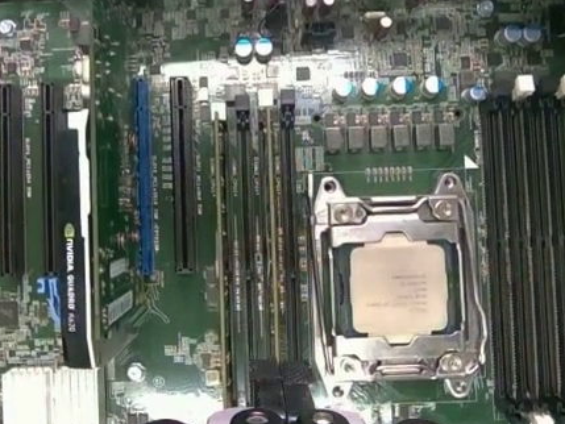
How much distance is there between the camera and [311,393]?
144 mm

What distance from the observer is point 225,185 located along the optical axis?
0.797 feet

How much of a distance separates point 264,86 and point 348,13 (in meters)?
0.054

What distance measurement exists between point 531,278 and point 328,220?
9.8cm

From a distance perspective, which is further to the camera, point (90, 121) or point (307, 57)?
point (307, 57)

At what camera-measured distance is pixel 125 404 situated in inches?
9.60

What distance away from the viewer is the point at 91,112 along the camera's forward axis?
0.561 feet

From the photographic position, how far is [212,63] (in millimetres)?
244

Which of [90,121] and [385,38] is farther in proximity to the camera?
[385,38]

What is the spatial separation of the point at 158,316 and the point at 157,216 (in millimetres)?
47

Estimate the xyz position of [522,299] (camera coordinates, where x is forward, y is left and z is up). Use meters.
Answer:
(0.248, -0.110, -0.040)

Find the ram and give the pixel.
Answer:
(275, 244)

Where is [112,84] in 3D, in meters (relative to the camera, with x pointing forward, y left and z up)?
(0.191, 0.064, 0.048)

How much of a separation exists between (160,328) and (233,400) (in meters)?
0.048

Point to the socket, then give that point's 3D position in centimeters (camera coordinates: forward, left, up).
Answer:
[395, 286], at (24.1, -5.1, -3.3)

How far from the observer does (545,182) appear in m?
0.250

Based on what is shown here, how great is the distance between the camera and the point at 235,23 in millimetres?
244

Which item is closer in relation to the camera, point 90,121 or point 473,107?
point 90,121

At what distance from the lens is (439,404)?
25.0 cm
